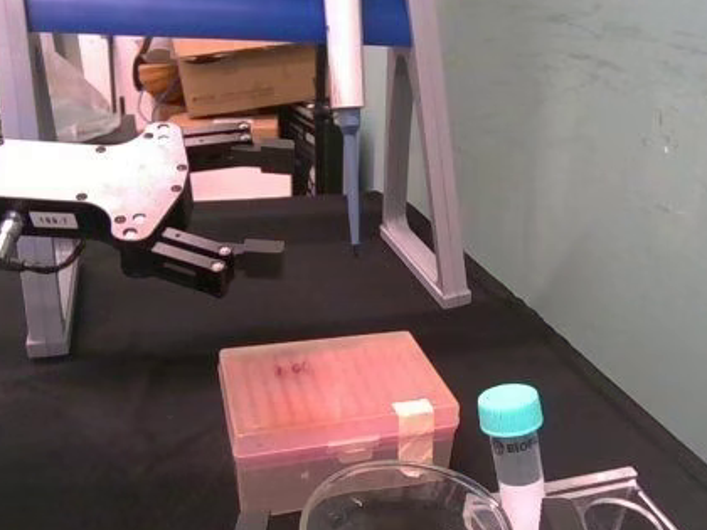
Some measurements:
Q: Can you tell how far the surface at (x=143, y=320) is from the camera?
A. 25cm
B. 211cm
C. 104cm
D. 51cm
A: D
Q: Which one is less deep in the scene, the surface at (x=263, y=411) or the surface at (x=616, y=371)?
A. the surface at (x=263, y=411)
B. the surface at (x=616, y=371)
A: A
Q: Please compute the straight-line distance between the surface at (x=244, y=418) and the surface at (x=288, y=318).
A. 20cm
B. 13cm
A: A
